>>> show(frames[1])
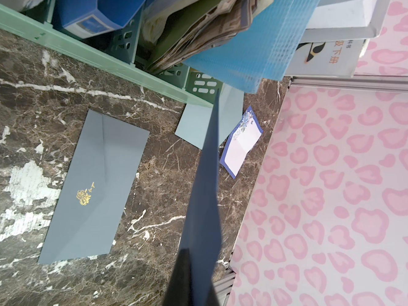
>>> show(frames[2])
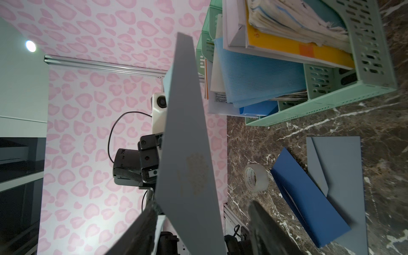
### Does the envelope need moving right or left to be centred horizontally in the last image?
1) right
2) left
2

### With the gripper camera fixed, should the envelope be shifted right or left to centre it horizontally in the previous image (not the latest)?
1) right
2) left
1

